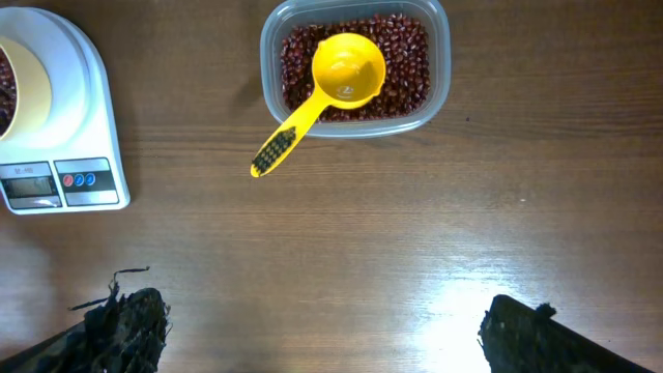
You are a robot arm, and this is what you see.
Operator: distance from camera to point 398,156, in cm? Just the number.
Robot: 36.7
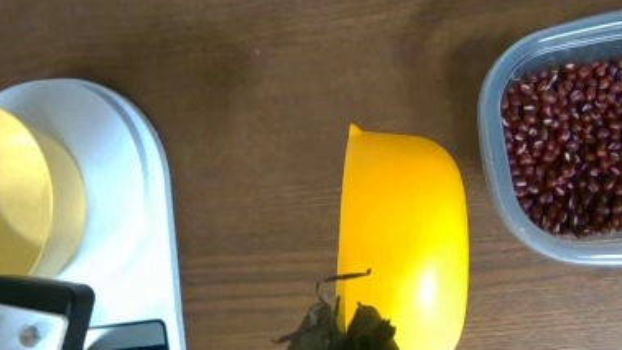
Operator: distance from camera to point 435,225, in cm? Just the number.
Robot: 11.9
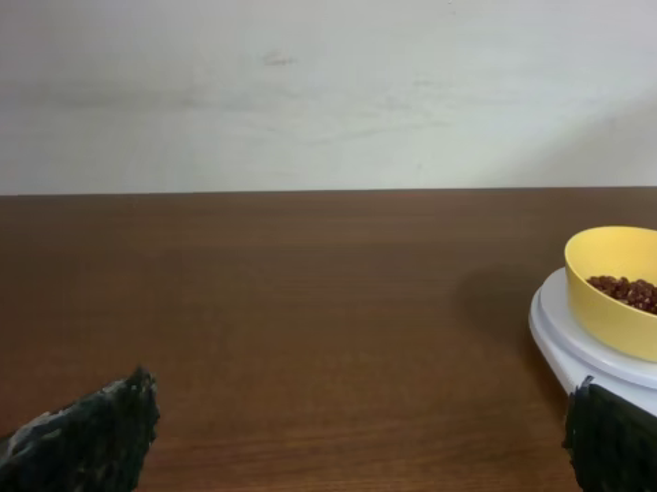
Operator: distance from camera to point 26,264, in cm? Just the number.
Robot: 47.2
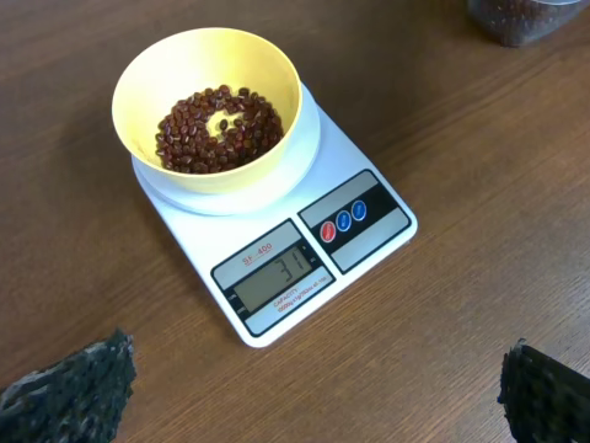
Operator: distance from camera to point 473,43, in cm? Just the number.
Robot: 39.5
